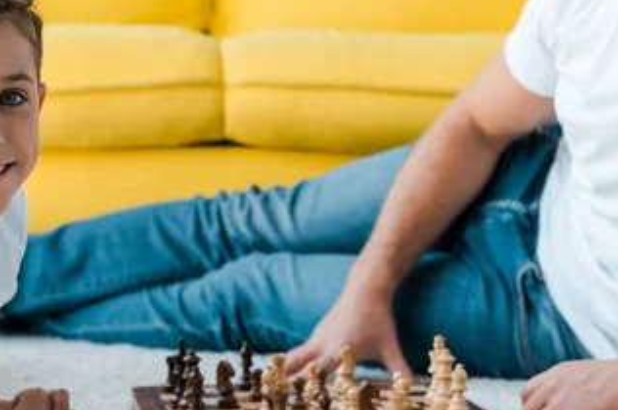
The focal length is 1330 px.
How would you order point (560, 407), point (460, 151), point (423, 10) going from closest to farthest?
point (560, 407) → point (460, 151) → point (423, 10)

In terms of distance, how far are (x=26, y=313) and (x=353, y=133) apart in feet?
2.43

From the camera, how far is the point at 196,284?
7.70ft

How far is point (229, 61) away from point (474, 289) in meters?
0.88

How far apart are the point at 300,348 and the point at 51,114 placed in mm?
828

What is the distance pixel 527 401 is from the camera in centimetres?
177

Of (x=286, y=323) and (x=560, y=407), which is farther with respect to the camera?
(x=286, y=323)

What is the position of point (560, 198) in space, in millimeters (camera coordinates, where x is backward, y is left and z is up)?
(-2073, -393, 11)

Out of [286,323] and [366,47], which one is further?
[366,47]

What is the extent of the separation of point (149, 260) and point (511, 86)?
2.39 feet

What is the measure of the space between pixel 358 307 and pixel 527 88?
432mm

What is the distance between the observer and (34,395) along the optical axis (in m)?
1.63

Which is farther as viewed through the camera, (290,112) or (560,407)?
(290,112)

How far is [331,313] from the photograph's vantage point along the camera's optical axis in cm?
212

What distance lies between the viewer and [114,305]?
2385mm

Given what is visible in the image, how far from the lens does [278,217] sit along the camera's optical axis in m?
2.38

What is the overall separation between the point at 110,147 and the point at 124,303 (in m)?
0.43

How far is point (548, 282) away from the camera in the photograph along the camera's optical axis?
2041 mm

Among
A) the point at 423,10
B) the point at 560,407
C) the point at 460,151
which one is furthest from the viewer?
the point at 423,10

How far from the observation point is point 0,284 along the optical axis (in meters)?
1.63

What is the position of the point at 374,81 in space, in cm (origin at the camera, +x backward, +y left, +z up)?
(-269, -13, 25)

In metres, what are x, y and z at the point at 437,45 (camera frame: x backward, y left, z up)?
(-2.76, -0.27, 0.33)

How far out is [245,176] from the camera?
8.88 ft
